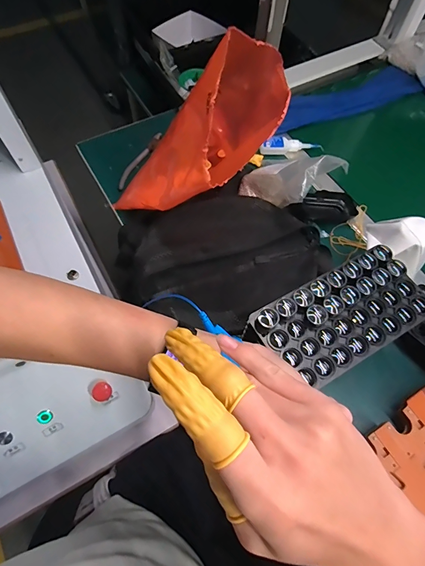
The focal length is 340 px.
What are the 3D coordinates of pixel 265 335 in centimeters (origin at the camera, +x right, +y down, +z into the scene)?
(5.7, 5.6, 36.6)

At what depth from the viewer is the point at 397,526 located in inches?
6.96

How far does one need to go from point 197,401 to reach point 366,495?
0.106 m

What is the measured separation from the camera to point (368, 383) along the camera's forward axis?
0.491 meters

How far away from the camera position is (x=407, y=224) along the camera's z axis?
0.463 m

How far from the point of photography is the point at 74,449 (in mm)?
540

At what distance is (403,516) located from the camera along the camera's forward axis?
18.0 cm

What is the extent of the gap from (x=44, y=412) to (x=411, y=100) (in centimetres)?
100.7

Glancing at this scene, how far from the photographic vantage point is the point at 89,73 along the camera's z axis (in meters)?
2.050

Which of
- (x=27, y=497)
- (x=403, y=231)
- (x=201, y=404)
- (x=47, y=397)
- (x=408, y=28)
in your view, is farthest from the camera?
(x=408, y=28)

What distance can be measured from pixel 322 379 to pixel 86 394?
364 millimetres

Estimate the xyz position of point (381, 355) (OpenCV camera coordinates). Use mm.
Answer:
(255, 109, 513)

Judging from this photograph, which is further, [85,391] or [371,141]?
[371,141]

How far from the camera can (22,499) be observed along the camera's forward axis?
58.2 centimetres

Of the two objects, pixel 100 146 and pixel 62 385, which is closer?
pixel 62 385

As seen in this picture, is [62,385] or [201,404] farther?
[62,385]

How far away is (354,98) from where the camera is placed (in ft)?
2.500

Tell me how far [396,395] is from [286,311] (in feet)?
0.816

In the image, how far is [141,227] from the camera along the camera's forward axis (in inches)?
21.80

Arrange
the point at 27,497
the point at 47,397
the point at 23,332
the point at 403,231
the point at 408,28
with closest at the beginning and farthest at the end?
the point at 23,332 → the point at 403,231 → the point at 47,397 → the point at 27,497 → the point at 408,28

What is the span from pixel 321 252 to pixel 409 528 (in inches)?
16.10

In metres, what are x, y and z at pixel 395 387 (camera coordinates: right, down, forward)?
(0.262, 0.150, 0.488)
